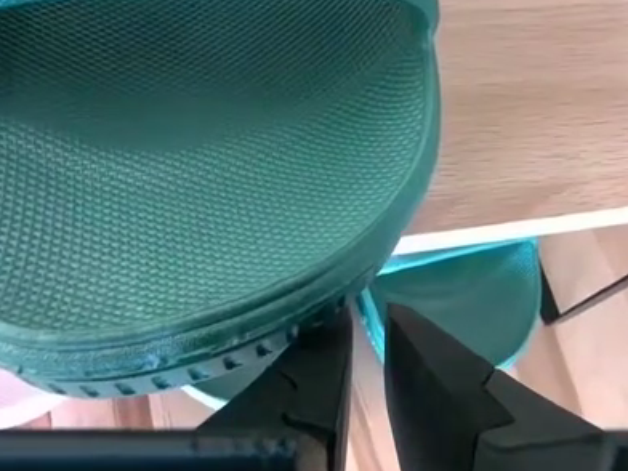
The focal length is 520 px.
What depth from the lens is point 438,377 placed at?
71mm

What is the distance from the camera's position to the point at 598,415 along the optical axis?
0.854ft

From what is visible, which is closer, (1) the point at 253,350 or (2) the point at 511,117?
(1) the point at 253,350

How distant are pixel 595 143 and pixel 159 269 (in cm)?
12.8

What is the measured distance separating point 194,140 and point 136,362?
1.64 inches

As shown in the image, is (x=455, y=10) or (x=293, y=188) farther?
(x=455, y=10)

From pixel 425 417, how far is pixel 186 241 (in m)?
0.05

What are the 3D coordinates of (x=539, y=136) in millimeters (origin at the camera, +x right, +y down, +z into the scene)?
(65, -28, 148)

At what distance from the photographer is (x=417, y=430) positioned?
0.254 feet

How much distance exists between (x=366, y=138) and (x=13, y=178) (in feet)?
0.21

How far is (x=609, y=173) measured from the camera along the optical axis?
14.4cm

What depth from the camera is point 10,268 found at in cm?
8.6

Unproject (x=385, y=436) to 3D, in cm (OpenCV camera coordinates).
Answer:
(3.4, 9.7, 24.8)

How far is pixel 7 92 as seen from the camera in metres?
0.10

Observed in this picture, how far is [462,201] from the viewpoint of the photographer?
13.8 cm

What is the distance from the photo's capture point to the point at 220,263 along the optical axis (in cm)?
8.7

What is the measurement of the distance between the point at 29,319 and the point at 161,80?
5.0 cm

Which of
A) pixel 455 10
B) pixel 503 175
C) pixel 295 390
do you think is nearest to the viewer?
pixel 295 390

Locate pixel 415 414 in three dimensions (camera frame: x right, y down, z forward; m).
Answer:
(0.015, 0.027, 0.078)

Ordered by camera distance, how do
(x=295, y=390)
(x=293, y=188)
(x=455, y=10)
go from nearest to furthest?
(x=295, y=390)
(x=293, y=188)
(x=455, y=10)

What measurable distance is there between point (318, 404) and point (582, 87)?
0.14 m

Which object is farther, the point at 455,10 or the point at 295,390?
the point at 455,10

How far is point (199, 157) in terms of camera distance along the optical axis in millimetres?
97
